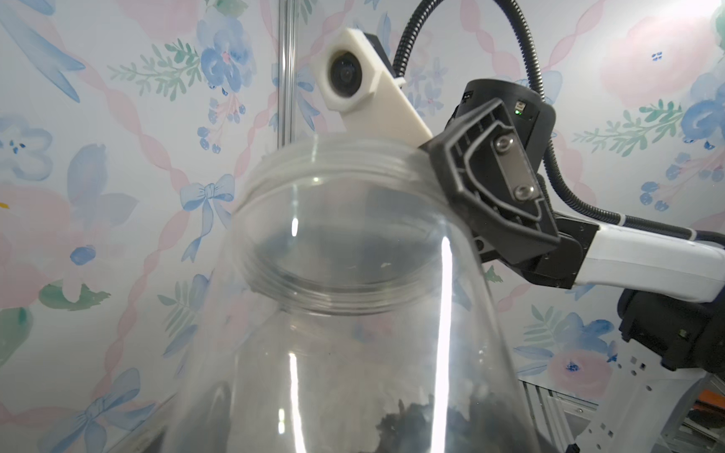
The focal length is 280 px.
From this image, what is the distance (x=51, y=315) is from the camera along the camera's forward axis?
38.8cm

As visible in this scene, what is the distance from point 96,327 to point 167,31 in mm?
472

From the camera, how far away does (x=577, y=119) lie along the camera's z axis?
0.57 metres

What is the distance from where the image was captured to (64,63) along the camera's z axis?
0.36 metres

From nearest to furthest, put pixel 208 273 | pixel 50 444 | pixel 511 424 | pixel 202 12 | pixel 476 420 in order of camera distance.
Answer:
pixel 476 420
pixel 511 424
pixel 50 444
pixel 202 12
pixel 208 273

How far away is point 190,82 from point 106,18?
13.7cm

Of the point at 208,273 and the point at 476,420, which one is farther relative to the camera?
the point at 208,273

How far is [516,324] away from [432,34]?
0.66 metres

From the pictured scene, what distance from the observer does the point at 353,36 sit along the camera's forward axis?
0.15 metres

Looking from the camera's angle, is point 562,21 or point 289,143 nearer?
point 562,21

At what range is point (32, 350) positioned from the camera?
374 mm

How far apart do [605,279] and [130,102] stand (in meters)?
0.65

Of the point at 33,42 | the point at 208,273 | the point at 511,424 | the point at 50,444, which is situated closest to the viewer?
the point at 511,424

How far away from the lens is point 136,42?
43.6 cm

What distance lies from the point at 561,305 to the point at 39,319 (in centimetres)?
94.8

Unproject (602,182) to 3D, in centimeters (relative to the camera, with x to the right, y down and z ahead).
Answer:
(48.6, -8.3, 57.6)

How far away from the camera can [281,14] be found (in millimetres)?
700

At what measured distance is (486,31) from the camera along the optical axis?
0.58 meters

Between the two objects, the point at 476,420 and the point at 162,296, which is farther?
the point at 162,296

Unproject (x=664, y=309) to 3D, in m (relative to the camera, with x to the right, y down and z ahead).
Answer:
(0.342, 0.088, 0.321)

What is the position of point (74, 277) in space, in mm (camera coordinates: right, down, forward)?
(-428, 71, 408)

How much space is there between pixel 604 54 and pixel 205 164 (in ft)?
2.61

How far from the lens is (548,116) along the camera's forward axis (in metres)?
0.19
